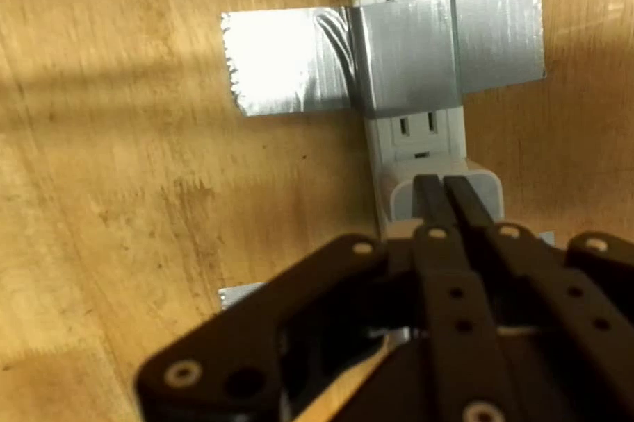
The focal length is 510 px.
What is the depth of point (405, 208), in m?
0.208
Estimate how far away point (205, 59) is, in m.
0.241
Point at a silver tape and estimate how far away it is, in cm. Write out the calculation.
Pixel: (468, 33)
Endpoints: (229, 73), (542, 38)
Apparent size = sqrt((542 - 229)**2 + (73 - 38)**2) = 315 px
Real size ~ 15.3 cm
Depth = focal length * real size / apparent size = 510 * 15.3 / 315 = 24.8 cm
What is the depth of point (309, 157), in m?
0.261
